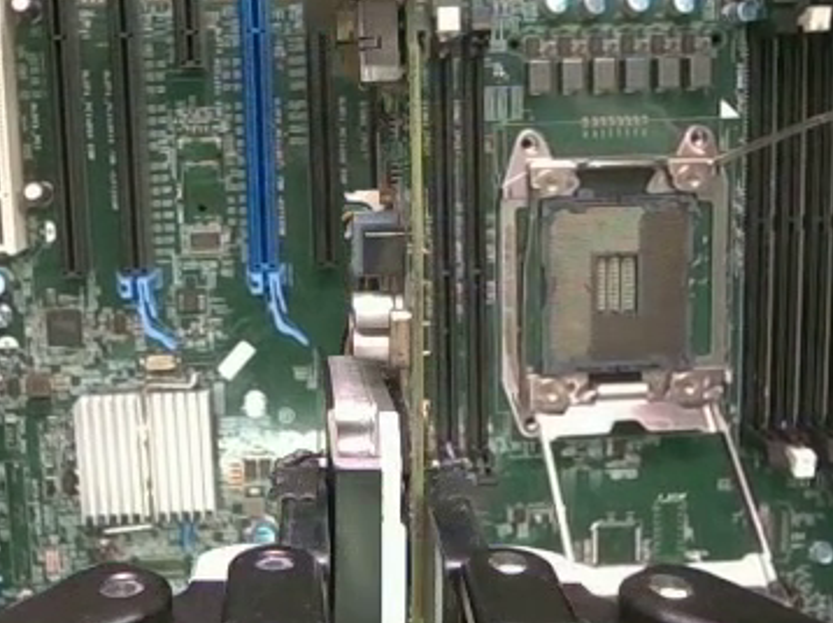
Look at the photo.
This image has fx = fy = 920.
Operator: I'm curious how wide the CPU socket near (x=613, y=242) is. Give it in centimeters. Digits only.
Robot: 7.7
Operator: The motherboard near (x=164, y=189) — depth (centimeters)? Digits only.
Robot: 29.3
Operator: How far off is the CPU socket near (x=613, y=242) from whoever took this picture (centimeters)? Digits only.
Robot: 29.9
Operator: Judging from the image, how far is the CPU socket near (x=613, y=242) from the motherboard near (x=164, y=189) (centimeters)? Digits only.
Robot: 14.6
